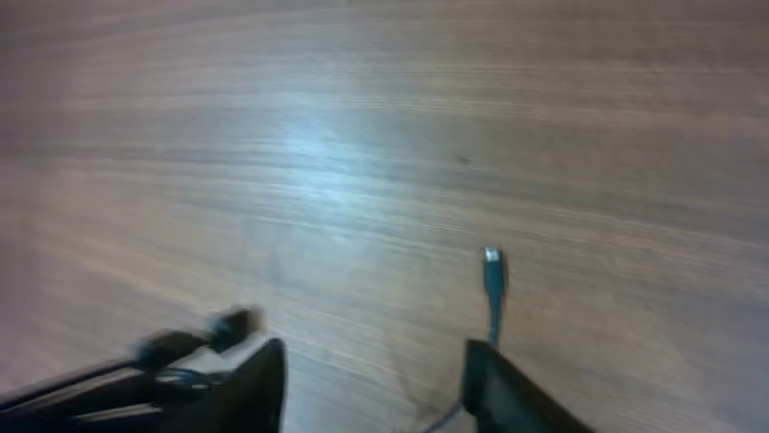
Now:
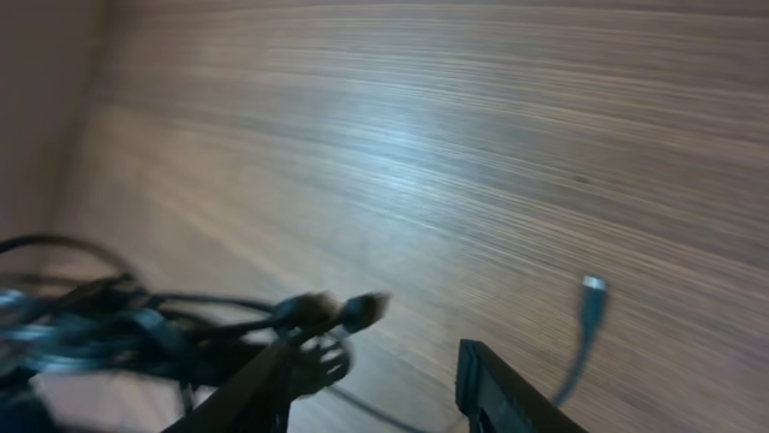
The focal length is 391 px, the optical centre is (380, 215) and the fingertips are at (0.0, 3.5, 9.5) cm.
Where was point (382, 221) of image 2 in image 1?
[288, 232]
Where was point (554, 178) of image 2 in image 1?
[439, 163]
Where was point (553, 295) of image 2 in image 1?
[455, 273]
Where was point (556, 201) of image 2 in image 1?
[444, 184]
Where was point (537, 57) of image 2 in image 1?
[408, 51]
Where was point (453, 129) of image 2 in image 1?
[341, 129]
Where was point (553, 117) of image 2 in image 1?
[429, 106]
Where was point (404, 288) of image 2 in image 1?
[319, 293]
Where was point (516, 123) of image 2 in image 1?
[397, 116]
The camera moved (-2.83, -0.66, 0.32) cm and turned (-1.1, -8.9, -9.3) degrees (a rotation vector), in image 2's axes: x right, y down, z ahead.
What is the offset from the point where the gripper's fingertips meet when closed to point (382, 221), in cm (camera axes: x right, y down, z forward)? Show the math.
Same point in image 1: (288, 232)
Lens distortion: small
Corrected for the turn = (288, 232) rotated by (1.1, 8.9, 9.3) degrees = (349, 214)
Disparity in x = 349 - 382 = -33 px
Pixels from centre = 349 - 380 = -31 px
Depth = (focal length · move right - pixels from centre · move ahead) / disparity = (391 · (-2.83) - (-31) · 0.32) / (-33) = (-1106.53 - (-9.92)) / (-33) = -1096.61 / (-33) = 33.2 cm
Right of the camera = (x - centre x) · depth / focal length = (382 - 380) · 33.2 / 391 = 0.2 cm
Down from the camera = (y - centre y) · depth / focal length = (221 - 215) · 33.2 / 391 = 0.5 cm
From the fingertips = (right, down, depth) - fingertips = (0.2, 0.5, 33.2) - (0.0, 3.5, 9.5) = (0.2, -3.0, 23.7) cm
Between the fingers? no
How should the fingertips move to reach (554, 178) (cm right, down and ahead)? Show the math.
Same point in image 1: (439, 163)
Lens distortion: small
Corrected for the turn = (439, 163) rotated by (1.1, 8.9, 9.3) degrees = (512, 169)
Disparity in x = 512 - 554 = -42 px
Pixels from centre = 512 - 380 = 132 px
Depth = (focal length · move right - pixels from centre · move ahead) / disparity = (391 · (-2.83) - 132 · 0.32) / (-42) = (-1106.53 - 42.24) / (-42) = -1148.77 / (-42) = 27.4 cm
Right of the camera = (x - centre x) · depth / focal length = (554 - 380) · 27.4 / 391 = 12.2 cm
Down from the camera = (y - centre y) · depth / focal length = (178 - 215) · 27.4 / 391 = -2.6 cm
From the fingertips = (right, down, depth) - fingertips = (12.2, -2.6, 27.4) - (0.0, 3.5, 9.5) = (12.2, -6.1, 17.9) cm
Between the fingers? no
